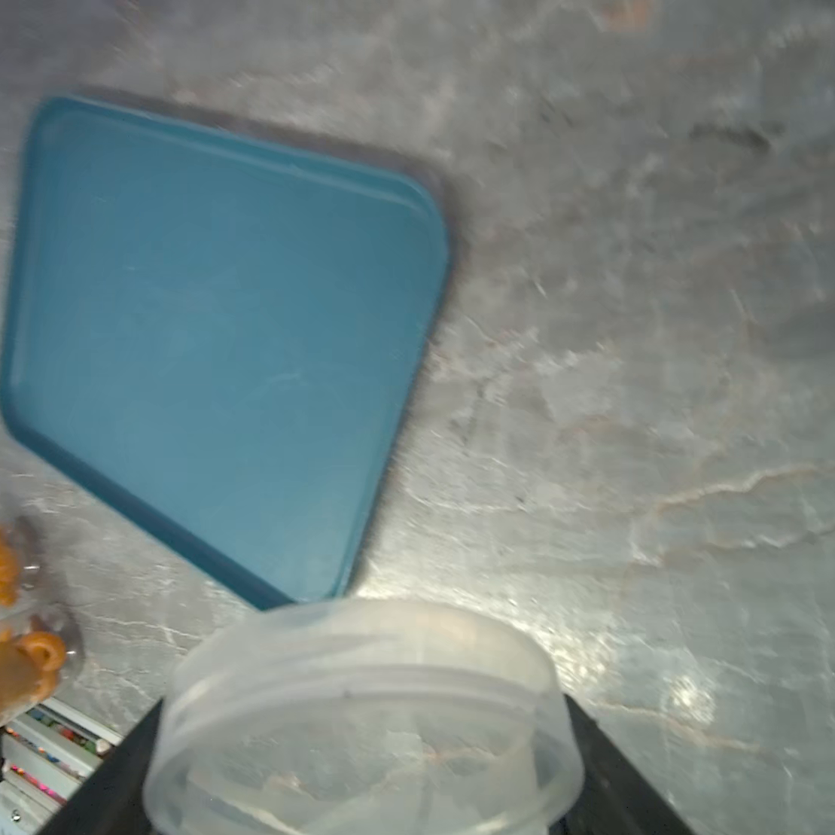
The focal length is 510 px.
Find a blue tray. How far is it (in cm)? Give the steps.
Location: (228, 271)
Edges: (157, 537), (253, 140)
Size in the image = sqrt((253 - 157)^2 + (537 - 140)^2) = 408 px
Physical size: about 22.7 cm
Distance from the camera = focal length * physical size / size in the image = 510 * 22.7 / 408 = 28.4 cm
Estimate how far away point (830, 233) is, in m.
0.174
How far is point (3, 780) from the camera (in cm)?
44.5
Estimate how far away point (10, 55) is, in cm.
35.5
